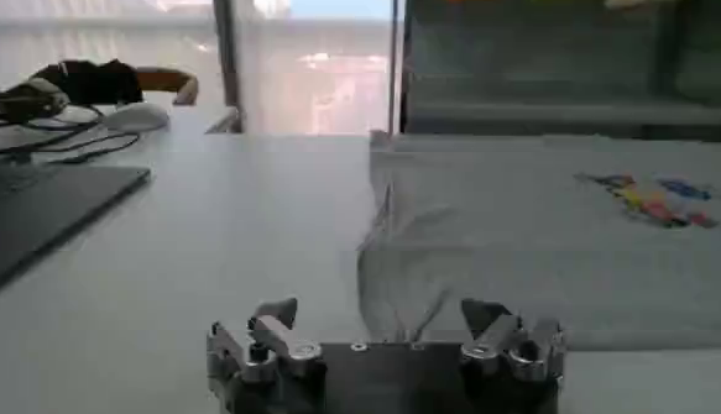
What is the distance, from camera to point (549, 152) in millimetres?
589

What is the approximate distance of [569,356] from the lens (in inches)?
9.33

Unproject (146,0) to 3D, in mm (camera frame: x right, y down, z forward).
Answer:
(-885, -853, 1661)

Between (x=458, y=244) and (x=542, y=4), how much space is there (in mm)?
1356

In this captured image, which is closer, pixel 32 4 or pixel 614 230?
pixel 614 230

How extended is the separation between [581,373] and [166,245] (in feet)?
1.053

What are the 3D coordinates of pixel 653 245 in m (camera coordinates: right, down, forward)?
(0.254, 0.033, 0.354)

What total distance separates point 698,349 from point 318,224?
289 mm

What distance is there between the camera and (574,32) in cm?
140.7

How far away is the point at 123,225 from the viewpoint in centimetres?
37.9

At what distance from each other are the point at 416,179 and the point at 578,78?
1296mm

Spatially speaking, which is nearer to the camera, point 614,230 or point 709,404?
point 709,404

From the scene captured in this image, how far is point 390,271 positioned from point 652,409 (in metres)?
0.173

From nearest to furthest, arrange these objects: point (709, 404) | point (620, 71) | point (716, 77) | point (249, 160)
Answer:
point (709, 404) → point (249, 160) → point (716, 77) → point (620, 71)

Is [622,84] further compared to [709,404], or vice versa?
[622,84]

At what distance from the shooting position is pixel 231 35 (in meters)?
1.677

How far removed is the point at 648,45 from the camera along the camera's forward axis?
1.414m

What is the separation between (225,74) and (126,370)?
66.90 inches

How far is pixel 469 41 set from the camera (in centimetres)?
142.9

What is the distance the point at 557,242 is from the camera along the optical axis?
35.6 centimetres

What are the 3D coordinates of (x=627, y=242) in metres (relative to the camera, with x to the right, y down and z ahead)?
(0.234, 0.031, 0.357)

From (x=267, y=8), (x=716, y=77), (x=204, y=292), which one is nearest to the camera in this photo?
(x=204, y=292)

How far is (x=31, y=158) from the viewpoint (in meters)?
0.531
